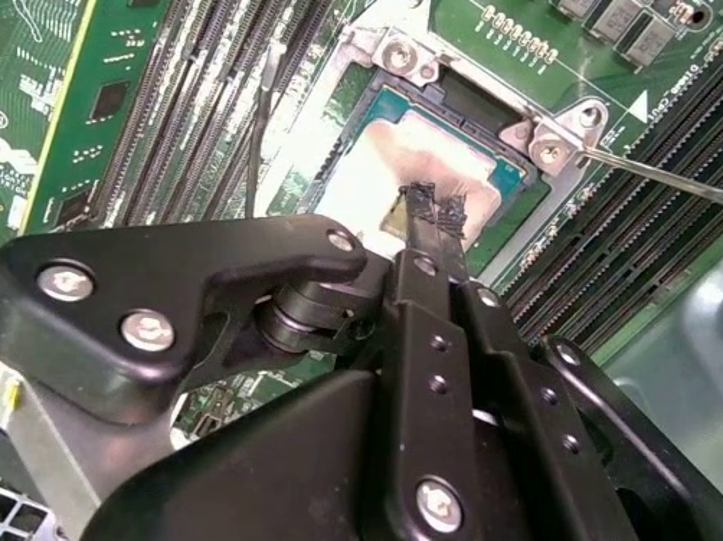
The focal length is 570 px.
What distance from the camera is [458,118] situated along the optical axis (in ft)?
0.49

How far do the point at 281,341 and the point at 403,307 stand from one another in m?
0.03

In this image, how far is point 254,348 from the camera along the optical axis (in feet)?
0.35

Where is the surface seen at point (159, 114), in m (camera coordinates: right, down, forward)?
(-0.054, -0.042, 0.154)

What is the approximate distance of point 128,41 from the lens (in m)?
0.13

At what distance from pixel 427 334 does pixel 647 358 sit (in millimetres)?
118

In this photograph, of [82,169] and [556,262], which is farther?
[556,262]

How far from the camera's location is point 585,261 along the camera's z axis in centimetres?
16.9

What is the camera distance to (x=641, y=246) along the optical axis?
163mm

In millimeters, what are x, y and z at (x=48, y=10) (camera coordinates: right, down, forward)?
(-80, -66, 146)

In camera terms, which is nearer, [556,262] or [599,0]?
[599,0]

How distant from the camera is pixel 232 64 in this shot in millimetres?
146

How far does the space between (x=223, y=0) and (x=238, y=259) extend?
8.0 centimetres

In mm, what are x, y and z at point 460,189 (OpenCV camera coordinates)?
(27, -22, 155)

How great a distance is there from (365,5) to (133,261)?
0.302 feet

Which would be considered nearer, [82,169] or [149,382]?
[149,382]

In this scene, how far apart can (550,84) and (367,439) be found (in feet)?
0.36

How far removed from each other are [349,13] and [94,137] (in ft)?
0.23

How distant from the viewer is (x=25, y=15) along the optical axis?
147 mm

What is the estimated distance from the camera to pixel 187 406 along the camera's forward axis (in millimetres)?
216

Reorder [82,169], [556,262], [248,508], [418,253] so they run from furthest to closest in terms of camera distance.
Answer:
[556,262] → [82,169] → [418,253] → [248,508]

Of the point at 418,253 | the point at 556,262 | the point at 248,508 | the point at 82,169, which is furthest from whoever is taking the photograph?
the point at 556,262

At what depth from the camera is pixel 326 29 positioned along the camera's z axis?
14.2 cm
